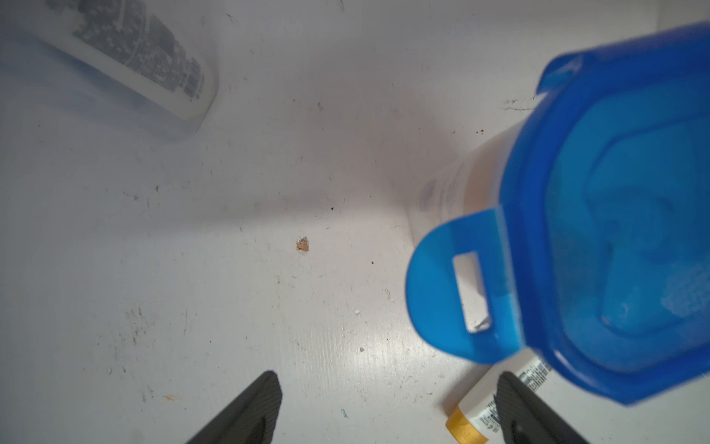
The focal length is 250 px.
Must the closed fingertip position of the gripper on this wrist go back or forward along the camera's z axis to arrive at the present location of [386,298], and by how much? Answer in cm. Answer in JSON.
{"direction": "forward", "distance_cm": 11.1}

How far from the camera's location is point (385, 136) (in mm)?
193

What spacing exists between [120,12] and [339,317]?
7.47 inches

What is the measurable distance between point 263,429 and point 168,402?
0.179 m

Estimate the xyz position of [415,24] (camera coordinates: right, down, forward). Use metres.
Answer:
(0.029, -0.151, 0.187)

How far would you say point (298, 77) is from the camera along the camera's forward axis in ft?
0.595

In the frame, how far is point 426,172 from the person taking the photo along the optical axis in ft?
0.655

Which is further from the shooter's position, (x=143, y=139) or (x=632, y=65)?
(x=143, y=139)

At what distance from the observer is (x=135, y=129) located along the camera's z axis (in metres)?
0.172

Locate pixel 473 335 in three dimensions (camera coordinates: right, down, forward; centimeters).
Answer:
(2.7, 2.6, 7.1)

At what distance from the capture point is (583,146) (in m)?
0.063

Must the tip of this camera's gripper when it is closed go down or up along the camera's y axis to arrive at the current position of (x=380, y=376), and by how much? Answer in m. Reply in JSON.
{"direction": "down", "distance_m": 0.060}

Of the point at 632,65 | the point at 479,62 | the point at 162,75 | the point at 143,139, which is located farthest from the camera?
the point at 479,62

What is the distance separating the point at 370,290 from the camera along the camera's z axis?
8.02 inches

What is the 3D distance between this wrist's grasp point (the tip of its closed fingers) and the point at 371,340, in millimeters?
117

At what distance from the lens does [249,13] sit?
6.83 inches

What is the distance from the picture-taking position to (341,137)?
189mm

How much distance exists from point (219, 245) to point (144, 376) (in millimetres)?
111

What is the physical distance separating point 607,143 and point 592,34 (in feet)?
0.744

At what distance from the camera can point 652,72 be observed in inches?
2.39

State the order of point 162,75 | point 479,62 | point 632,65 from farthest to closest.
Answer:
point 479,62 > point 162,75 > point 632,65

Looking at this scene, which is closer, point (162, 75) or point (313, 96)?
point (162, 75)

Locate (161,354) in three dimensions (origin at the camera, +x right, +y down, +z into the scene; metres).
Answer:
(-0.165, 0.083, 0.189)

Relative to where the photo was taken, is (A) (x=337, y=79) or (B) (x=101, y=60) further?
(A) (x=337, y=79)

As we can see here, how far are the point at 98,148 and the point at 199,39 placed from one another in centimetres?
9.9

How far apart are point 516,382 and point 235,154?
206mm

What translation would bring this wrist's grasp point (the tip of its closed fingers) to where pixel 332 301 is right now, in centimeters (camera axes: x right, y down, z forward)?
(-3.6, -0.2, 10.6)
